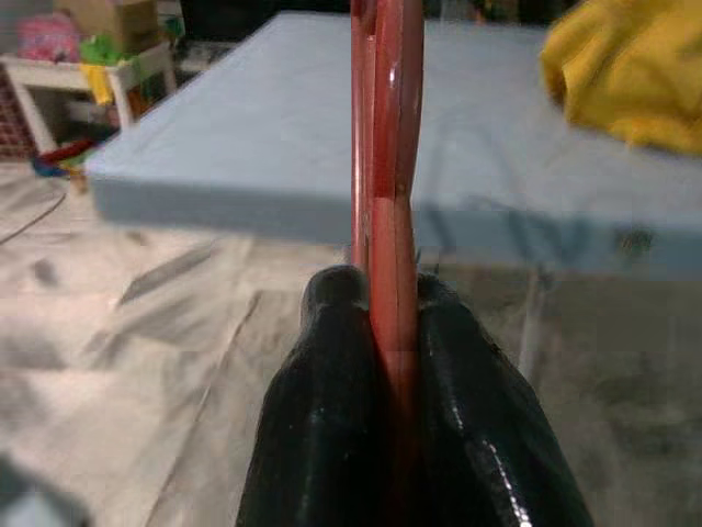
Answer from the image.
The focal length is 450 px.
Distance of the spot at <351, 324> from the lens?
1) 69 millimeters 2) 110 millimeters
1
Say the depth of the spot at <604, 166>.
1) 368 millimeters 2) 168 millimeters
1
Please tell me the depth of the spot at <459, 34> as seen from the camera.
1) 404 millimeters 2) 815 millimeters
2
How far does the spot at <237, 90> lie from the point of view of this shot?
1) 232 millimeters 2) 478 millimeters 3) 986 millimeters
2
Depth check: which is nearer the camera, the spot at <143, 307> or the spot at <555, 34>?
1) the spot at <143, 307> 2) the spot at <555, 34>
2
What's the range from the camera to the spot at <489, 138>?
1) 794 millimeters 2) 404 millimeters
2
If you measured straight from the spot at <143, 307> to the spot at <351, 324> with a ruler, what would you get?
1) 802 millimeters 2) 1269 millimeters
2
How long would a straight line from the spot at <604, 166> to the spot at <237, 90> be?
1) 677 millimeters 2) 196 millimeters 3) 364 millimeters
3
